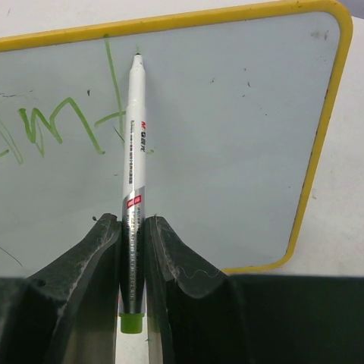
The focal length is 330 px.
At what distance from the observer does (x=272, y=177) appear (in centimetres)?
23.0

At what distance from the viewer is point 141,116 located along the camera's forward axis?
0.150 m

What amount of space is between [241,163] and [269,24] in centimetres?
8.4

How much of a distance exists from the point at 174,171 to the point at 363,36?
1.224 feet

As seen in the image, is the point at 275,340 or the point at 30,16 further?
the point at 30,16

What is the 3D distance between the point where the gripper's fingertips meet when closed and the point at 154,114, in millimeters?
71

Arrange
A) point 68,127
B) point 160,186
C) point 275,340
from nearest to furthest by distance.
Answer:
point 275,340, point 68,127, point 160,186

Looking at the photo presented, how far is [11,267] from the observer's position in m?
0.259

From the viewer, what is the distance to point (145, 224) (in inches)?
5.19

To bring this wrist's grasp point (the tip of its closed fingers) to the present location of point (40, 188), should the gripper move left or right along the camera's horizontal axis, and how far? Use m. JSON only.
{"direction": "left", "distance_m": 0.074}

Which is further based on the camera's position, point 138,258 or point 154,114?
point 154,114

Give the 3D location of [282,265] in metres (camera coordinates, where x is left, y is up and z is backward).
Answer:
(-0.091, -0.077, -0.316)

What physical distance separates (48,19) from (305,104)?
16.88 inches

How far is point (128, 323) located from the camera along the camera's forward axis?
0.116 metres

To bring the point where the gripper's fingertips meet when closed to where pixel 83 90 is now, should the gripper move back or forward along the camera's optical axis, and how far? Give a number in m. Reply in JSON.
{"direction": "forward", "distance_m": 0.028}

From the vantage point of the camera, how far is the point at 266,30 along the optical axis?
6.69 inches

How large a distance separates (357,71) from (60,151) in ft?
1.244

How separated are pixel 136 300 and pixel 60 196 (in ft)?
0.414

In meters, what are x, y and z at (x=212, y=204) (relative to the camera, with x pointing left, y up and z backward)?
(-0.020, -0.016, -0.240)

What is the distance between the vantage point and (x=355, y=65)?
16.76 inches

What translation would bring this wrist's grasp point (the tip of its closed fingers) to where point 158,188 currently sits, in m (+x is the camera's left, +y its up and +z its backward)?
(-0.006, 0.014, -0.077)

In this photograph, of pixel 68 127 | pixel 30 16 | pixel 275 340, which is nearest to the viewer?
pixel 275 340

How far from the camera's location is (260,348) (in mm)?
29

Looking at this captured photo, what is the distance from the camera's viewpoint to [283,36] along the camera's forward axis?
0.568ft

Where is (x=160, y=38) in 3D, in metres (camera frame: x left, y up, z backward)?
(0.011, 0.072, -0.165)

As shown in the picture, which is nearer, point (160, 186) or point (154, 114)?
point (154, 114)
